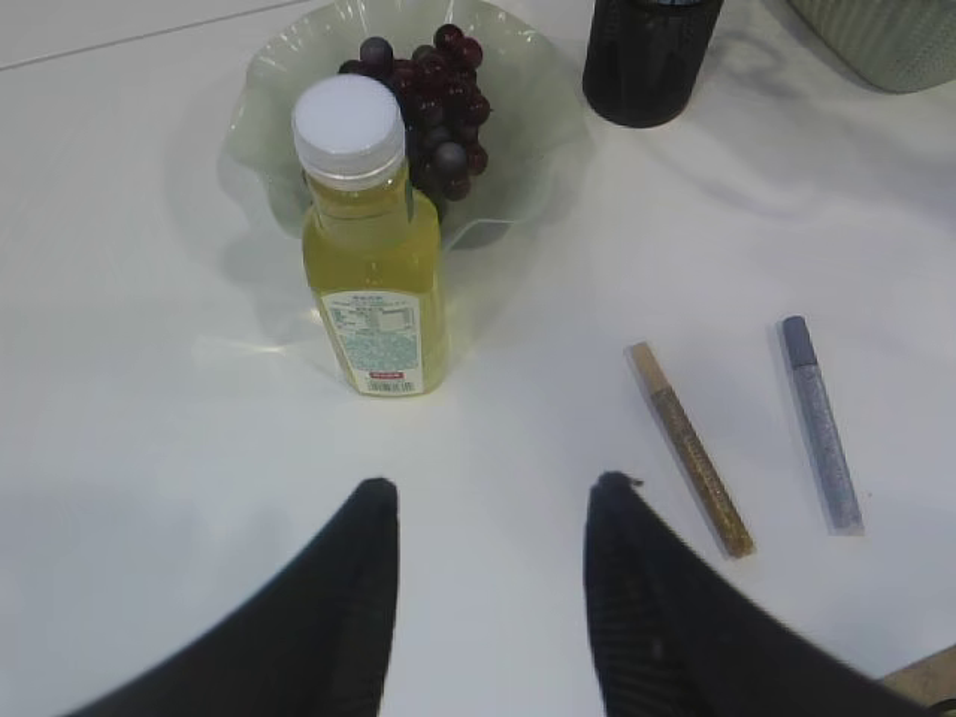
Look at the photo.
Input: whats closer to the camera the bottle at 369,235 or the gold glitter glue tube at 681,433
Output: The bottle at 369,235 and the gold glitter glue tube at 681,433 differ in depth, and the closer of them is the bottle.
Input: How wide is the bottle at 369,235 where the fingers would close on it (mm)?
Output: The breadth of the bottle at 369,235 is about 59 millimetres.
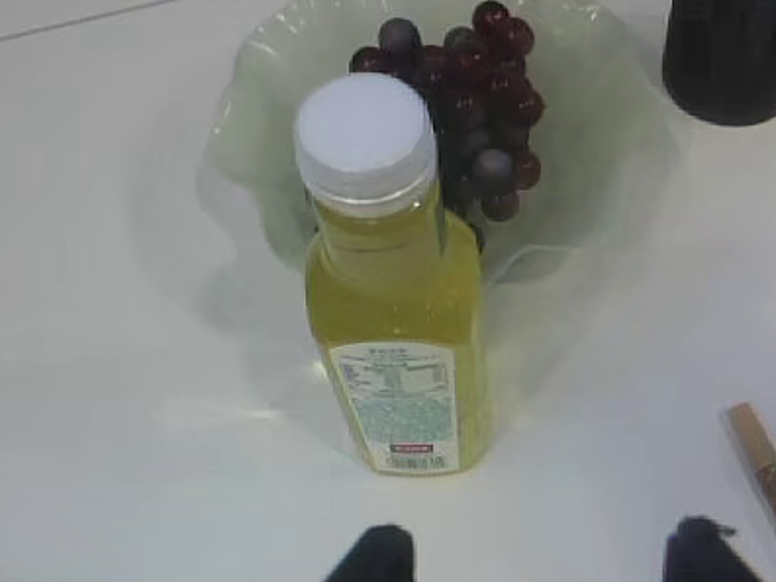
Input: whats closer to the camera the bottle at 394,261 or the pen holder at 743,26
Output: The bottle at 394,261 and the pen holder at 743,26 differ in depth, and the closer of them is the bottle.
